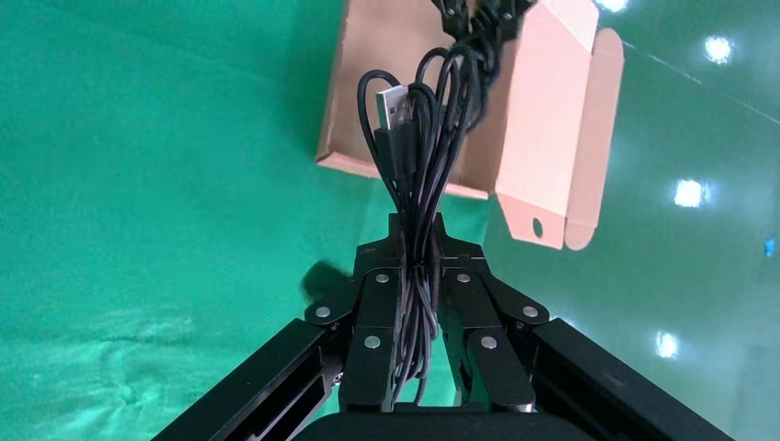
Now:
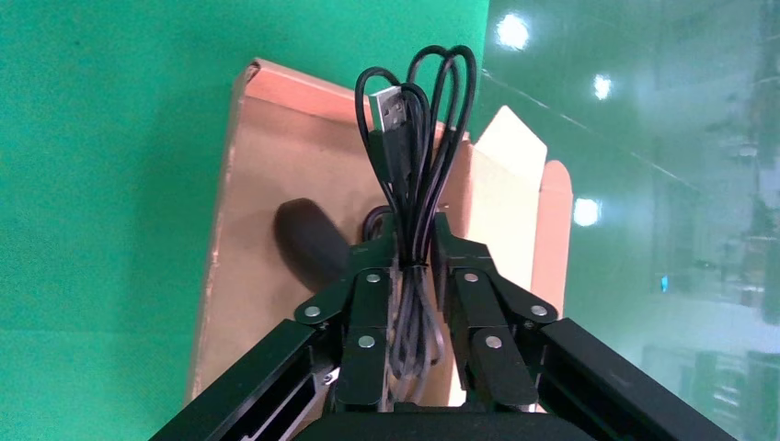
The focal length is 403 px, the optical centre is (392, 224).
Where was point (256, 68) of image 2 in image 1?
out of view
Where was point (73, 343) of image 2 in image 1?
[262, 85]
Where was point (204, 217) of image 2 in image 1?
[334, 24]
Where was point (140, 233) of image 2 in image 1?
[298, 27]
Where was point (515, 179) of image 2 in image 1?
[566, 36]
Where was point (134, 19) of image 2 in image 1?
out of view
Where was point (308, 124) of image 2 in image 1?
out of view
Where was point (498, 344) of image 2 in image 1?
on the gripper
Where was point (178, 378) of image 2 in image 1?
[317, 124]
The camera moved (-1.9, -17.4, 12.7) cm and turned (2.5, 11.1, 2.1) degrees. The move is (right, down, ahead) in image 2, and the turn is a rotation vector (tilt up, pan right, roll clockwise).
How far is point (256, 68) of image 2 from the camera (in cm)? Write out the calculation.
Match in image 1: out of view, so can't triangulate
Depth ≈ 23.4 cm
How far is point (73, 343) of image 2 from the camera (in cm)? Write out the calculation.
Match in image 1: (262, 85)
Lens distortion: small
With the camera's turn undone = (262, 85) rotated by (-2.5, -11.1, -2.1) degrees = (166, 100)
Shift in y = 100 - 343 = -243 px
Pixels from centre = 100 - 224 = -124 px
Depth = (focal length · move down - pixels from centre · move ahead) / shift = (403 · (-17.4) - (-124) · 12.7) / (-243) = (-7012.2 - (-1574.8)) / (-243) = -5437.4 / (-243) = 22.4 cm
